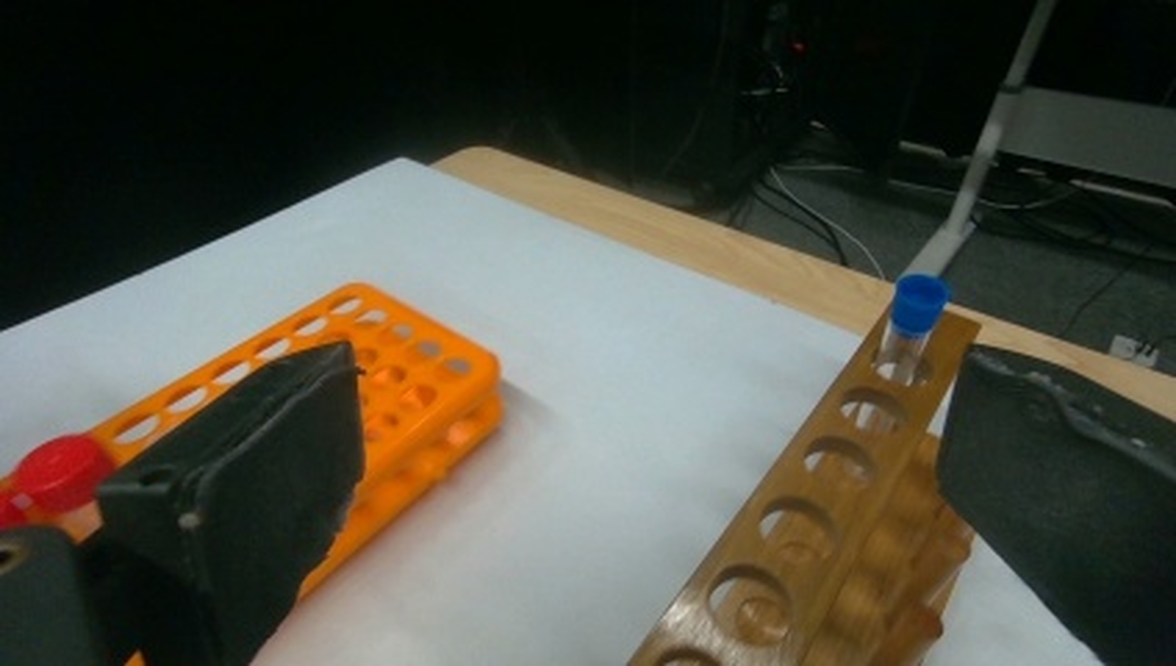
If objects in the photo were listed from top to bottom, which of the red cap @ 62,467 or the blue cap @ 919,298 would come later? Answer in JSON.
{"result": "the red cap"}
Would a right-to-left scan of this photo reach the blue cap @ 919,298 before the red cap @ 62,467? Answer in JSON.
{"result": "yes"}
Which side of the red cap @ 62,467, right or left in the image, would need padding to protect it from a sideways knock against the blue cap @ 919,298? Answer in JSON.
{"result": "right"}
